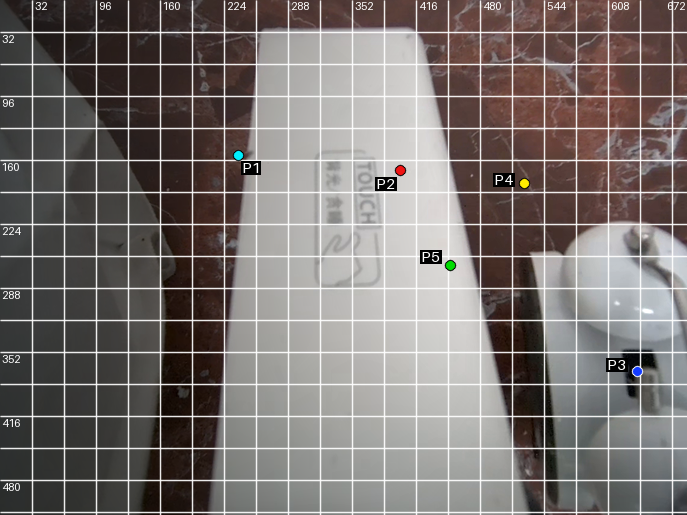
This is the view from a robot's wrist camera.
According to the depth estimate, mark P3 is 3.9 in from the camera.
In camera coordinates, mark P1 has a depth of 9.1 in.
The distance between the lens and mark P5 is 3.1 in.
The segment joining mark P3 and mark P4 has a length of 4.8 in.
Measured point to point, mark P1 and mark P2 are 6.3 in apart.
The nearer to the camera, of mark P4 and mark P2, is mark P2.
